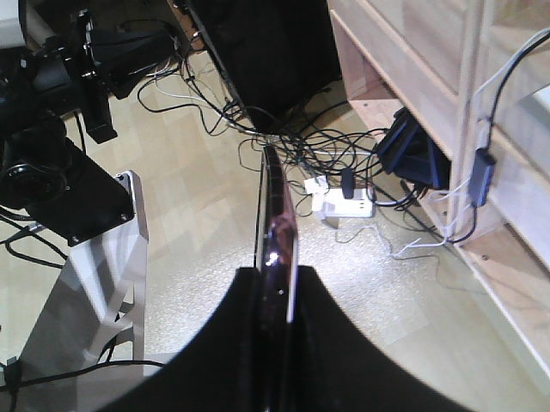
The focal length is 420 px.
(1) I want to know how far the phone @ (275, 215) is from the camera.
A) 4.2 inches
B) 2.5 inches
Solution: A) 4.2 inches
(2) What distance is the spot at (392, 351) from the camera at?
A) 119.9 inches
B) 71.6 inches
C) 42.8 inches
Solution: C) 42.8 inches
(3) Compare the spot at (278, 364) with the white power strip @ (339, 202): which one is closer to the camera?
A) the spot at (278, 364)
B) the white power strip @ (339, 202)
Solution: A) the spot at (278, 364)
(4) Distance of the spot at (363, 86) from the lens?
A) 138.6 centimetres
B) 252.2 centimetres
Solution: A) 138.6 centimetres
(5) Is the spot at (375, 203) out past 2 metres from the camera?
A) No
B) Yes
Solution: A) No
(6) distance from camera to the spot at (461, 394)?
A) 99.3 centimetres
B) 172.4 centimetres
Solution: A) 99.3 centimetres
